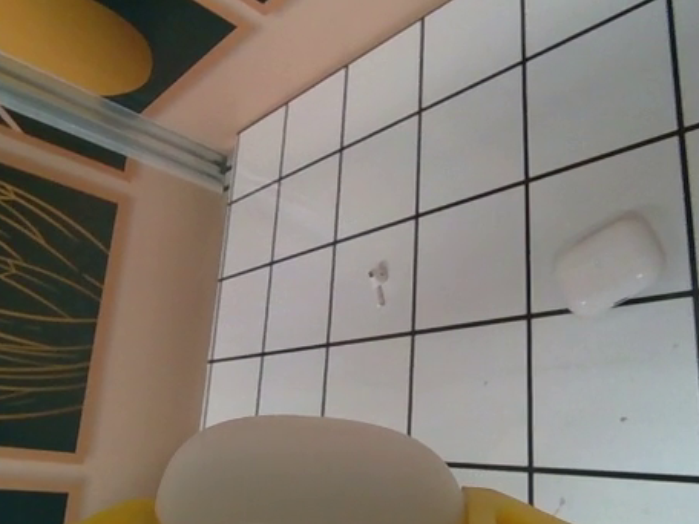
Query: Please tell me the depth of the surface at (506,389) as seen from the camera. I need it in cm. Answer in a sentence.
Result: The surface at (506,389) sits about 41.2 centimetres away.
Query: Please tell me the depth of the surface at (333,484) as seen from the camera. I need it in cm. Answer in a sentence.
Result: The surface at (333,484) sits about 7.6 centimetres away.
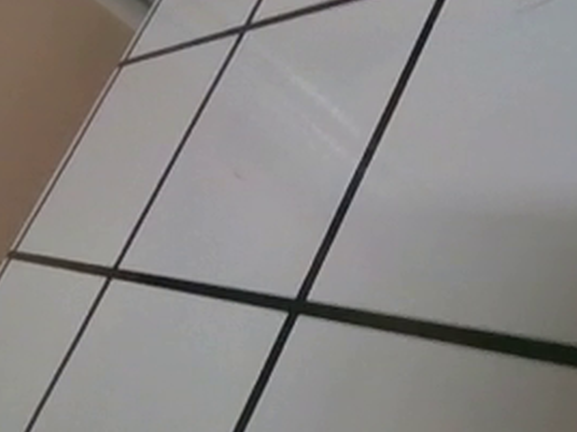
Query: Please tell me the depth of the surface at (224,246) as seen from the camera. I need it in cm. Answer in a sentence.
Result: The surface at (224,246) sits about 23.5 centimetres away.
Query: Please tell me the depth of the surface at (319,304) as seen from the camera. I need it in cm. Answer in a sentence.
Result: The surface at (319,304) sits about 19.1 centimetres away.
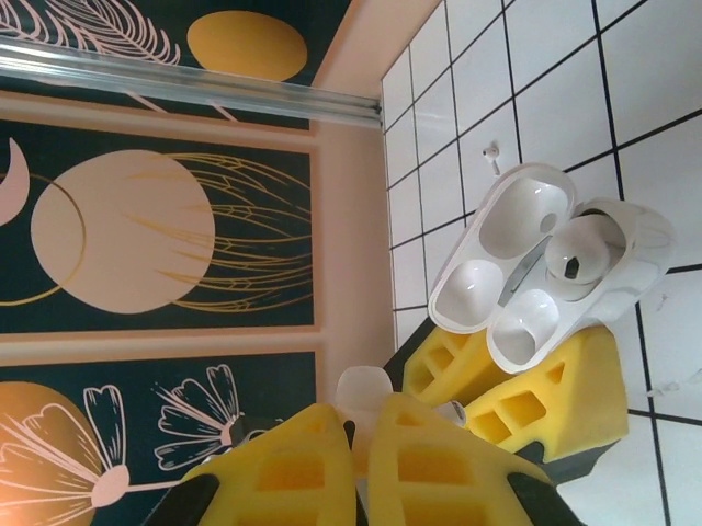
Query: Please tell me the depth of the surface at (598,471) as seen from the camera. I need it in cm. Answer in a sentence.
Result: The surface at (598,471) sits about 34.5 centimetres away.
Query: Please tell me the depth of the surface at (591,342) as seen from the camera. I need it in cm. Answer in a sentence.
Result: The surface at (591,342) sits about 11.8 centimetres away.
